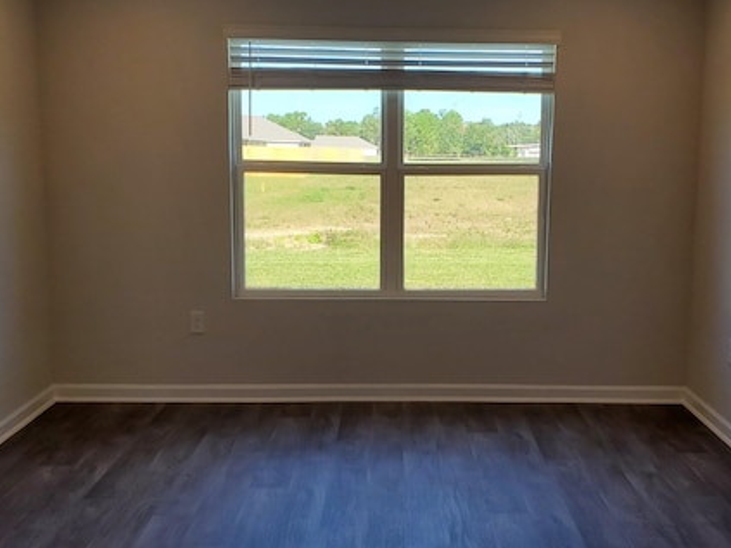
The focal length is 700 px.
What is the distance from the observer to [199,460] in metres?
3.32

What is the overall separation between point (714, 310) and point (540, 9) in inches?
73.1

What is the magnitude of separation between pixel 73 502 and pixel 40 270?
1.49 m

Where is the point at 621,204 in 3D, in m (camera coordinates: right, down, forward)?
(1.43, -0.39, 3.81)

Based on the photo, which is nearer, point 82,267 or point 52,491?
point 52,491

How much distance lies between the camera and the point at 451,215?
3.99m

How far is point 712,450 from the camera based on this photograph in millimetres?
3304

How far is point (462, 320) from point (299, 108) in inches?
58.9

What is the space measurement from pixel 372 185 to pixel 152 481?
1.89m

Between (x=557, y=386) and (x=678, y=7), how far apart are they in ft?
7.21

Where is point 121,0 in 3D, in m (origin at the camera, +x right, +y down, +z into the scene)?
(-1.27, -1.43, 3.79)

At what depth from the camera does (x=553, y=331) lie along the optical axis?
3952mm

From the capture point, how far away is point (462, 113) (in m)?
3.88

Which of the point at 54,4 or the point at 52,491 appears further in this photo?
the point at 54,4

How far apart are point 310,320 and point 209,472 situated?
1.10 m

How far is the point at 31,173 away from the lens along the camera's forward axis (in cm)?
384

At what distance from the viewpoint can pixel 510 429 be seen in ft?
11.8

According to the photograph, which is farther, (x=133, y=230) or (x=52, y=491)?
(x=133, y=230)

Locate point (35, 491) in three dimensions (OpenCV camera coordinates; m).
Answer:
(-1.36, 0.90, 3.06)

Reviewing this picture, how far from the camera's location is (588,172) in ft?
12.5

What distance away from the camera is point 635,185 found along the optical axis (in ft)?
12.4
